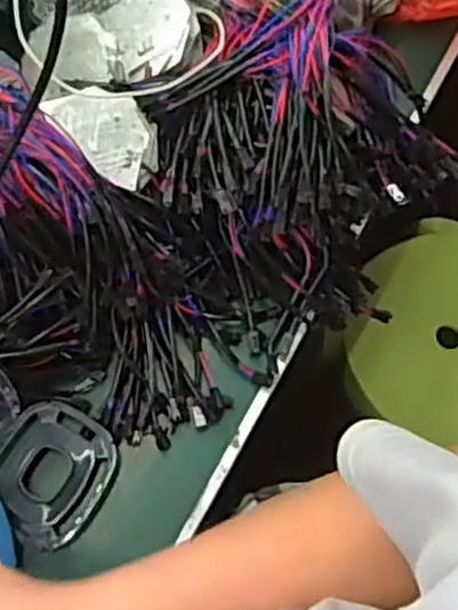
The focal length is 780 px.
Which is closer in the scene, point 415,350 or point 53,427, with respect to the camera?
point 53,427

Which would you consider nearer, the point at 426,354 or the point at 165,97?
the point at 165,97

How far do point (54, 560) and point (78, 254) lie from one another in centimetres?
25.8

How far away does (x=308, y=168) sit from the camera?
25.12 inches

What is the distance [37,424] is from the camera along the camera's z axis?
0.65m

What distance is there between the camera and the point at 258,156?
638 millimetres

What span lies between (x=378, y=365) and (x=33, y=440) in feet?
1.65

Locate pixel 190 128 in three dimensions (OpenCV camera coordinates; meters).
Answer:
(-0.033, -0.148, 0.650)

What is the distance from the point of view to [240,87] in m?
0.64

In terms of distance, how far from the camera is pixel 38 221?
0.62 m

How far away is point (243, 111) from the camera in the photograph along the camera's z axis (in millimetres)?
643

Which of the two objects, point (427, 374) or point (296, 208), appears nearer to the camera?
point (296, 208)

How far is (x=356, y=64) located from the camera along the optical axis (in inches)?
26.53

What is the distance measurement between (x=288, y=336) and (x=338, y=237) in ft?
0.32

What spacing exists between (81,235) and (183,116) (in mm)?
137

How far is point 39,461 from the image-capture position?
65.4 cm

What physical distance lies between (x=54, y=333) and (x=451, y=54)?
48.4cm

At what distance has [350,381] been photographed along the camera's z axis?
101.9 centimetres

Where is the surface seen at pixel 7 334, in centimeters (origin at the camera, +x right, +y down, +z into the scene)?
(-17.8, 2.4, 61.6)

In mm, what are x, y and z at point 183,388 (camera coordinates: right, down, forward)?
(-40, 71, 672)

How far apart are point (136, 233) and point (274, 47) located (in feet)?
0.64
